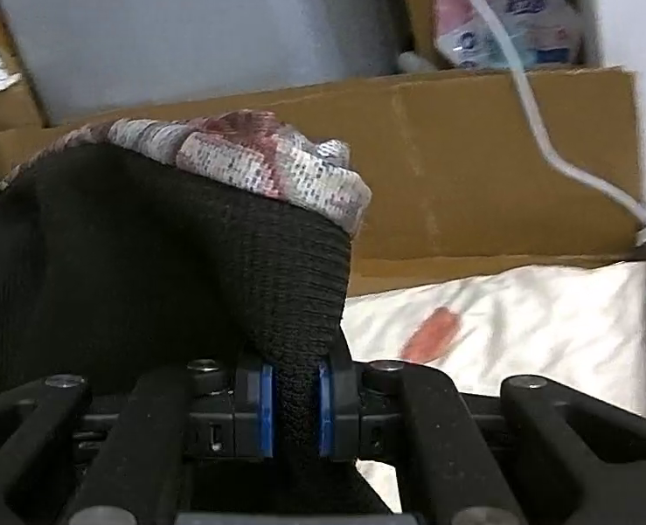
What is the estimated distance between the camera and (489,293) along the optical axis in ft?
2.046

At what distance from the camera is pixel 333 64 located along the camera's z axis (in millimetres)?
762

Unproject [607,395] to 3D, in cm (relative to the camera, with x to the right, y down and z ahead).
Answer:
(23.7, 11.6, 50.1)

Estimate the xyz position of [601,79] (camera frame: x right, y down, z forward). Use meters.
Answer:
(0.251, -0.157, 0.526)

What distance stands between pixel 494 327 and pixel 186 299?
49.5 cm

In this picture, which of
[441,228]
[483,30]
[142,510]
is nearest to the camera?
[142,510]

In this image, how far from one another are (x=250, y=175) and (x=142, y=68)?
742mm

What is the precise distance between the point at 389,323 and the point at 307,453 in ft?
1.768

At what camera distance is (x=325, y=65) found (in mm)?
745

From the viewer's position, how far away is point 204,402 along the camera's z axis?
10.0 centimetres

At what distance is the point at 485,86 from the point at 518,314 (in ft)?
0.704

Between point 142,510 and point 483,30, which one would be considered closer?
point 142,510

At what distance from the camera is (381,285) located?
0.730 m

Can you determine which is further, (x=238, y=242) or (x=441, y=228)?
(x=441, y=228)

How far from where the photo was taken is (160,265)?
0.142 meters

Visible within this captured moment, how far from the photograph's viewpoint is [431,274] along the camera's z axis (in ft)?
2.362

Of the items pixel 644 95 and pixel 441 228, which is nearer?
pixel 644 95

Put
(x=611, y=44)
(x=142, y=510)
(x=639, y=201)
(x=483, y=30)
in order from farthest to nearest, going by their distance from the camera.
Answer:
1. (x=483, y=30)
2. (x=639, y=201)
3. (x=611, y=44)
4. (x=142, y=510)

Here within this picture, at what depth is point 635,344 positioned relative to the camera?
52.3cm

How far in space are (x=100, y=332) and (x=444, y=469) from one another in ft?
0.351

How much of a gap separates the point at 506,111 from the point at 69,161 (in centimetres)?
50.6

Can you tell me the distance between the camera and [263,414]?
101 mm

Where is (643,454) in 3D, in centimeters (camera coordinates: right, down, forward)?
(4.0, 2.5, 7.2)
